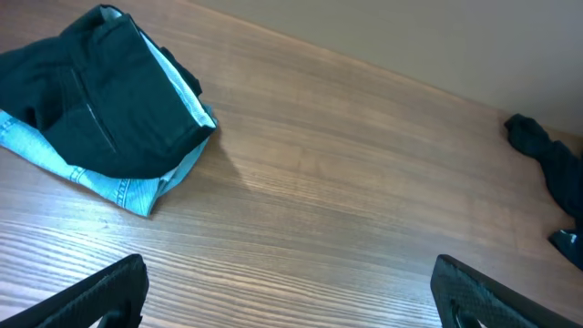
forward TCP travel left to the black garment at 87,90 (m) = 0.277
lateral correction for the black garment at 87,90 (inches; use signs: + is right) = -9.5
